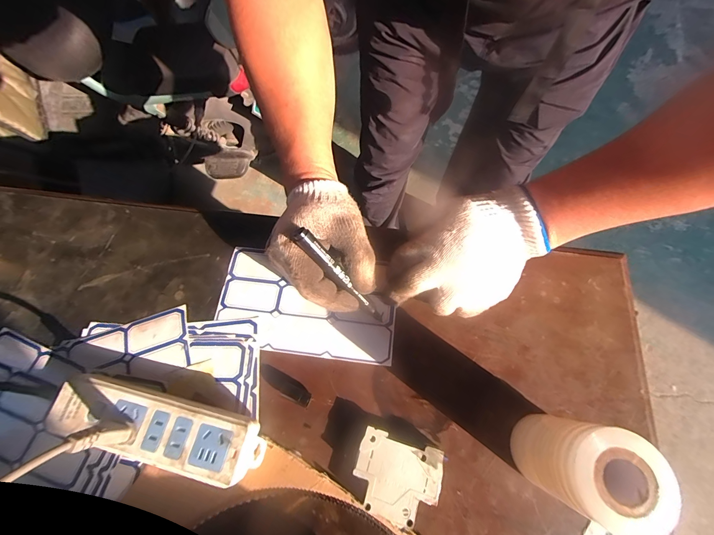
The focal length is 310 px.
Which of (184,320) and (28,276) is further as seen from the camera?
(28,276)

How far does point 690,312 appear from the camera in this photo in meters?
1.043

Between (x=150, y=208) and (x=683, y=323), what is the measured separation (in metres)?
1.545

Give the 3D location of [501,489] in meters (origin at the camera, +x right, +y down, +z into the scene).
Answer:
(0.134, 0.205, 0.282)

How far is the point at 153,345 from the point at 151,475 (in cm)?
12.7

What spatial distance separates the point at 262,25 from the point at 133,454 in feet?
1.389

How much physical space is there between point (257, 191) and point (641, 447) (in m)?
1.315

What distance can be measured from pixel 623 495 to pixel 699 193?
0.710 ft

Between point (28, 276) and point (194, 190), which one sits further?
point (194, 190)

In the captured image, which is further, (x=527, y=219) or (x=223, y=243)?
(x=223, y=243)

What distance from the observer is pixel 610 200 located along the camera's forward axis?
0.252 m

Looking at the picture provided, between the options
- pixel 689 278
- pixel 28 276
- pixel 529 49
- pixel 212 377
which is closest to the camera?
pixel 212 377

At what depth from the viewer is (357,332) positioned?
34.0cm

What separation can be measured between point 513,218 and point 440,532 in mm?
297

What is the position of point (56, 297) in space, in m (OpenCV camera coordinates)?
(-0.368, 0.037, 0.373)

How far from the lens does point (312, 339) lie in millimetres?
338

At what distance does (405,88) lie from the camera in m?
0.560

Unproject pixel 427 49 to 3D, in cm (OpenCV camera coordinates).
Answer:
(11.4, -35.5, 49.6)

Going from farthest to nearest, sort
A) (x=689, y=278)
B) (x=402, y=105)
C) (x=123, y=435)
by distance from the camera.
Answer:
(x=689, y=278)
(x=402, y=105)
(x=123, y=435)

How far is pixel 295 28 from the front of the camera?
1.012ft

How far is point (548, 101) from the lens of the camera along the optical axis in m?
0.511

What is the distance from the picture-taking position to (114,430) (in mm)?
267

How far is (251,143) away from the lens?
107.8cm
